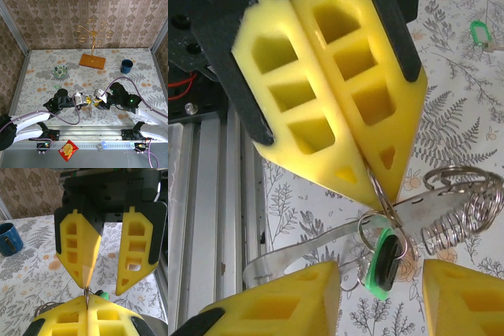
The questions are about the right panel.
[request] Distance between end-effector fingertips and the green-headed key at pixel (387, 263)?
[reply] Estimated at 0.4 centimeters.
